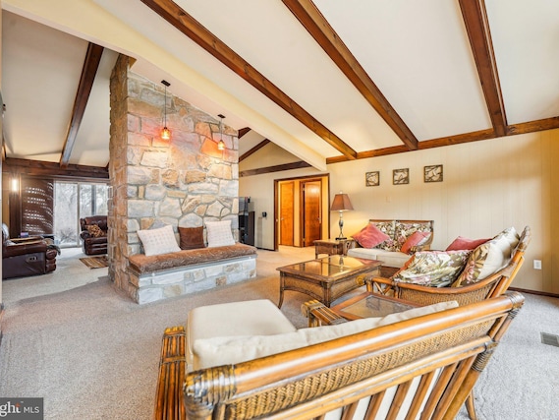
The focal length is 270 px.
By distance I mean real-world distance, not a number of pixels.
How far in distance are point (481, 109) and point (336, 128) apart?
2033mm

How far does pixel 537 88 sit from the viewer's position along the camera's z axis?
2.90 meters

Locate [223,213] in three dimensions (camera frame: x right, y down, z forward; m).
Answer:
(-0.96, 0.07, 4.66)

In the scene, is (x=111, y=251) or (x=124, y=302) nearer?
(x=124, y=302)

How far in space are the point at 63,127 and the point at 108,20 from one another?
356 centimetres

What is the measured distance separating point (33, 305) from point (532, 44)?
5882 millimetres

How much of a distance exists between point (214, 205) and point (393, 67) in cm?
324

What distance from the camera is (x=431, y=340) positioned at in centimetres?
66

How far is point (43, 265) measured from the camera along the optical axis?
15.2 feet

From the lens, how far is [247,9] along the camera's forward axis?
265 cm

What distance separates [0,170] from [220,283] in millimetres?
2633

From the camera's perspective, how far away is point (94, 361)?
2044mm

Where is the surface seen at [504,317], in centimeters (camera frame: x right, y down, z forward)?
(67, 32, 77)

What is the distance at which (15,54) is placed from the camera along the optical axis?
3690mm

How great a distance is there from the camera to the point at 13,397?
1.65 meters

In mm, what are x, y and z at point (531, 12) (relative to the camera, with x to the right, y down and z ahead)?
(2078, -1630, 2119)

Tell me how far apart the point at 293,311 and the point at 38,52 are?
4.77 m

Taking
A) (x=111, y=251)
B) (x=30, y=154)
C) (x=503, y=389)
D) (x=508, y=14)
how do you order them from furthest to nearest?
(x=30, y=154) → (x=111, y=251) → (x=508, y=14) → (x=503, y=389)

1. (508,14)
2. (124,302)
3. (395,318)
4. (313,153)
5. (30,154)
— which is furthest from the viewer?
(30,154)

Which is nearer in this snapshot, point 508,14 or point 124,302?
point 508,14

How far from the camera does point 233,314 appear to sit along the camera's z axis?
1678mm

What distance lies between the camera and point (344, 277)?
2667 millimetres

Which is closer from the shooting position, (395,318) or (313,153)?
(395,318)
